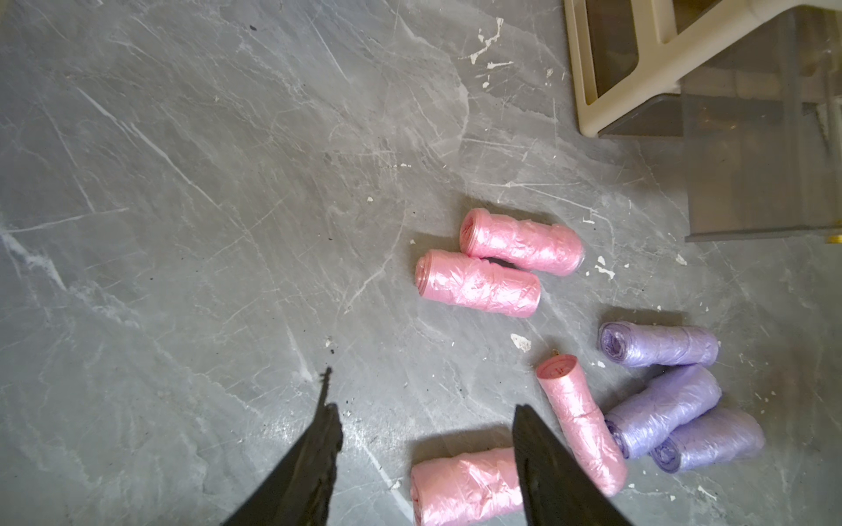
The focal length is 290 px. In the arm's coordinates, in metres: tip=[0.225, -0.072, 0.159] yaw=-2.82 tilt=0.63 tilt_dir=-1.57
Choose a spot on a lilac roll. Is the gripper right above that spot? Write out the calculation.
Lilac roll: pixel (682, 393)
Where the gripper would land: (381, 344)
Offset right in the picture ≈ 0.266 m
Offset up in the picture ≈ -0.044 m
Picture right, in the arm's axes = (cos(yaw), sin(yaw)) = (cos(-2.82), sin(-2.82)) = (-0.949, -0.316)
Picture up, in the arm's axes = (-sin(yaw), cos(yaw)) = (0.316, -0.949)
Move = offset right × picture right + offset up × picture up = 0.266 × (-0.949, -0.316) + (-0.044) × (0.316, -0.949) = (-0.266, -0.042) m
Target = tip + move = (0.225, -0.072) + (-0.266, -0.042) = (-0.041, -0.114) m
Length of the move = √((-0.266)² + (-0.042)²) = 0.269 m
Lined up (within 0.02 m)? 0.269 ≥ 0.02, so no
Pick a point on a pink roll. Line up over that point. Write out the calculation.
Pink roll: pixel (559, 373)
Where the gripper would land: (381, 344)
Offset right in the picture ≈ 0.145 m
Offset up in the picture ≈ -0.022 m
Picture right, in the arm's axes = (cos(yaw), sin(yaw)) = (cos(-2.82), sin(-2.82)) = (-0.949, -0.316)
Picture up, in the arm's axes = (-sin(yaw), cos(yaw)) = (0.316, -0.949)
Move = offset right × picture right + offset up × picture up = 0.145 × (-0.949, -0.316) + (-0.022) × (0.316, -0.949) = (-0.145, -0.025) m
Target = tip + move = (0.225, -0.072) + (-0.145, -0.025) = (0.080, -0.097) m
Length of the move = √((-0.145)² + (-0.025)²) = 0.147 m
Already lined up (within 0.02 m)? 0.147 ≥ 0.02, so no
